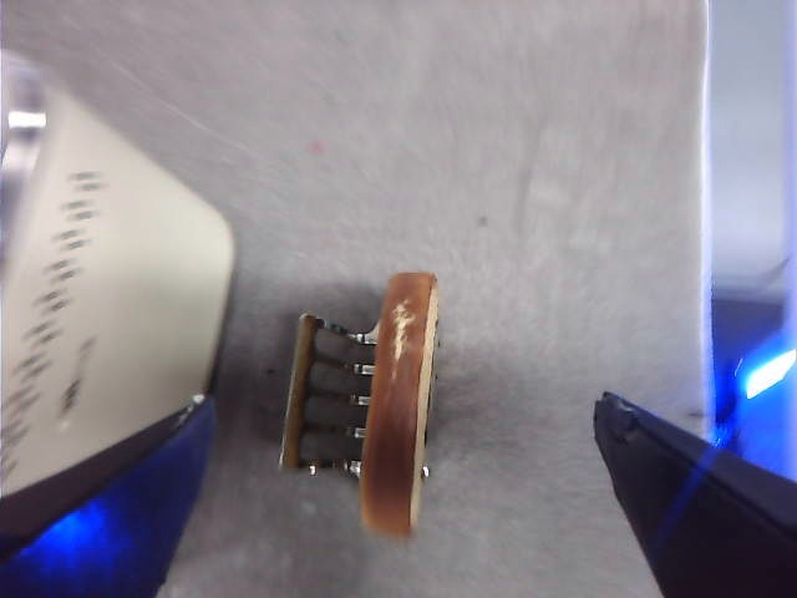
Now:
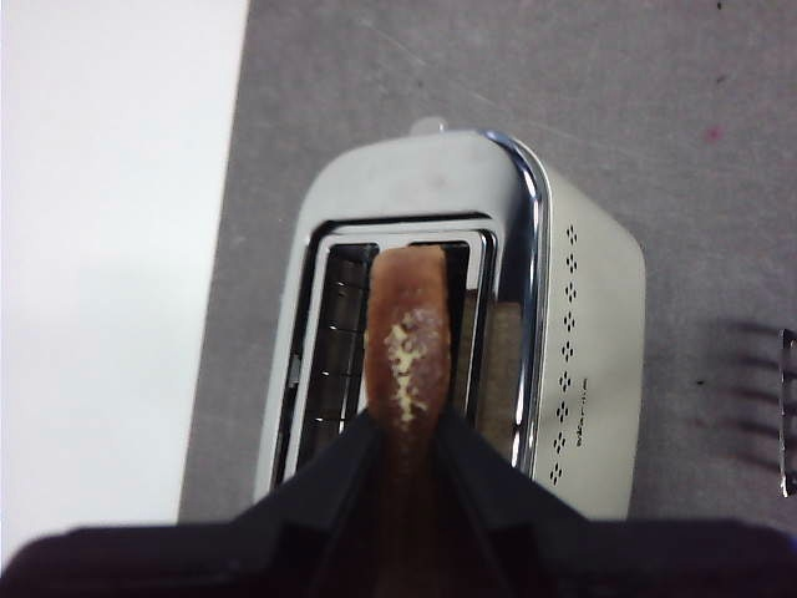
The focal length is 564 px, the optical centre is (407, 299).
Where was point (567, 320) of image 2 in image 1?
[59, 266]
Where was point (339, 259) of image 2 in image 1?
out of view
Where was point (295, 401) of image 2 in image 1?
out of view
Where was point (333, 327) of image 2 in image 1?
out of view
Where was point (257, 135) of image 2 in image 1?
out of view
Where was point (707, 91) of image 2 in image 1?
[318, 109]
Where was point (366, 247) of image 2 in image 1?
out of view
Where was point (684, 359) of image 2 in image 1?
[261, 348]
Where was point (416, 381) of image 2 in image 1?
moved
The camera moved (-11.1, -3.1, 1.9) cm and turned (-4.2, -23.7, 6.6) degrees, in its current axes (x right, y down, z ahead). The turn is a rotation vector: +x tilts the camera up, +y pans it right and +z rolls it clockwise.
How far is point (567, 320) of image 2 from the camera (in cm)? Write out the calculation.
Match in image 1: (59, 266)
Lens distortion: small
Corrected for the turn = (59, 266) rotated by (4.2, 23.7, -6.6) degrees = (323, 254)
Disparity in x = 323 - 567 = -244 px
Pixels from centre = 323 - 407 = -84 px
Depth = (focal length · move right - pixels from centre · move ahead) / disparity = (564 · (-11.1) - (-84) · 1.9) / (-244) = (-6260.4 - (-159.6)) / (-244) = -6100.8 / (-244) = 25.0 cm
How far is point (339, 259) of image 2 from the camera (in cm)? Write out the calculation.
Match in image 1: out of view, so can't triangulate
Depth ≈ 31.4 cm
